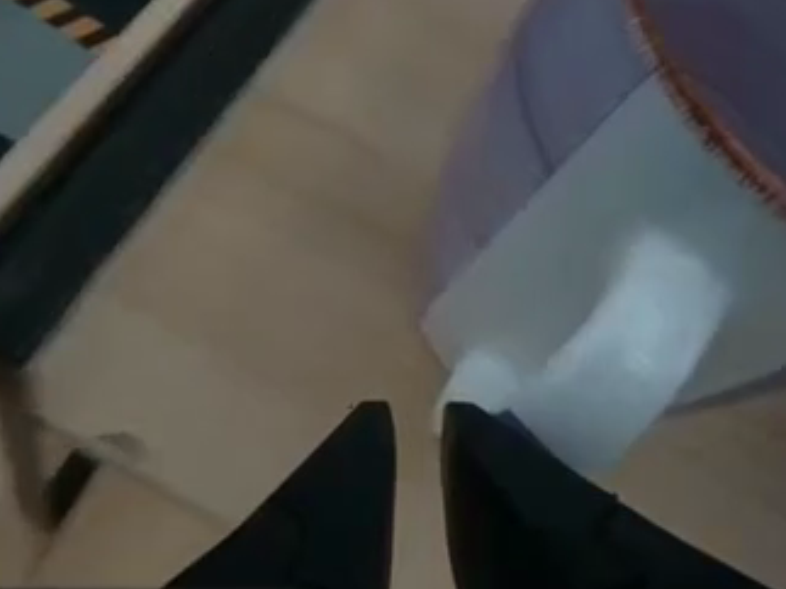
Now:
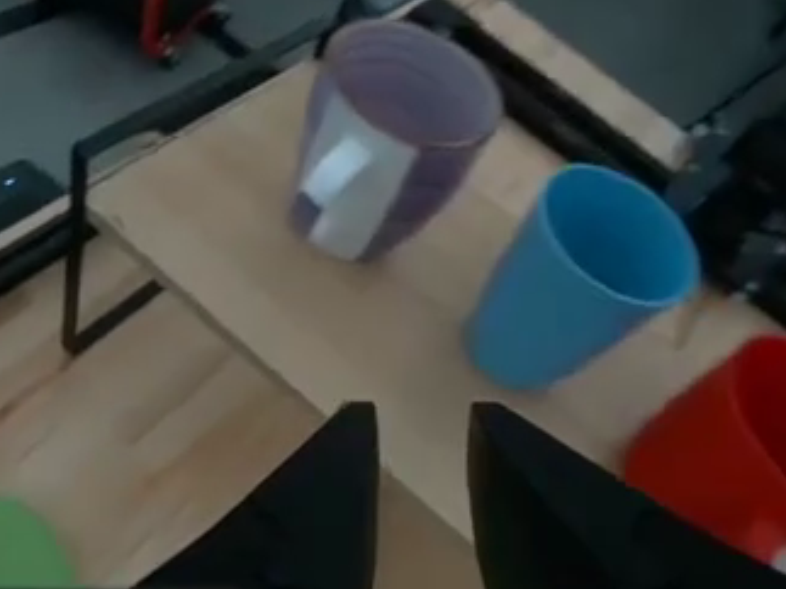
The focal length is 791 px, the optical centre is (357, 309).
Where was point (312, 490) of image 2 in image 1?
on the gripper
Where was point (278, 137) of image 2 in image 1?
[385, 96]
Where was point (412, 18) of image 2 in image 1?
out of view
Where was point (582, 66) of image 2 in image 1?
out of view
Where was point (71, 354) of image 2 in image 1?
[45, 527]
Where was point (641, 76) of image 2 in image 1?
out of view
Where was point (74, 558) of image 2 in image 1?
out of view
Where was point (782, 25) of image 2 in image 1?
out of view
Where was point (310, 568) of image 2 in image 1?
on the gripper
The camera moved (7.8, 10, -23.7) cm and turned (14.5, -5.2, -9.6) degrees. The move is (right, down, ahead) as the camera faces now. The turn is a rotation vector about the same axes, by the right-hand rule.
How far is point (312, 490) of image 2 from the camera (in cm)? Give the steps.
In image 1: it moves with the camera, so can't triangulate
Depth by eye ≈ 7.7 cm
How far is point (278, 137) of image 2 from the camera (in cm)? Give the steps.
In image 1: (385, 96)
Lens distortion: small
Corrected for the turn = (385, 96) rotated by (-14.5, 5.2, 9.6) degrees = (473, 313)
Shift in x = 473 − 278 = 195 px
Pixels from centre = 473 − 357 = 116 px
Depth = (focal length × move right − pixels from centre × move ahead) ÷ shift = (791 × 7.8 − 116 × (-23.7)) ÷ 195 = (6169.8 − (-2749.2)) ÷ 195 = 8919 ÷ 195 = 45.7 cm
